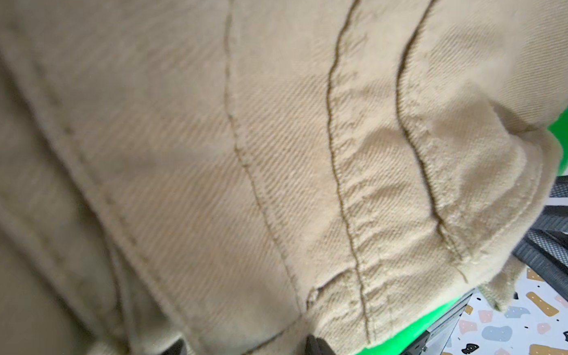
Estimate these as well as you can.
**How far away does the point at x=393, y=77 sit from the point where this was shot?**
10.1cm.

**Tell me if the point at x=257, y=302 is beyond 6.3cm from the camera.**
Yes.

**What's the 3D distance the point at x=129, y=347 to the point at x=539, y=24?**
20.2cm.

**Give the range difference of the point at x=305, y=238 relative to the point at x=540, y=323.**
-51.9cm.

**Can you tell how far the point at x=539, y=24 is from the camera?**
14.0cm.

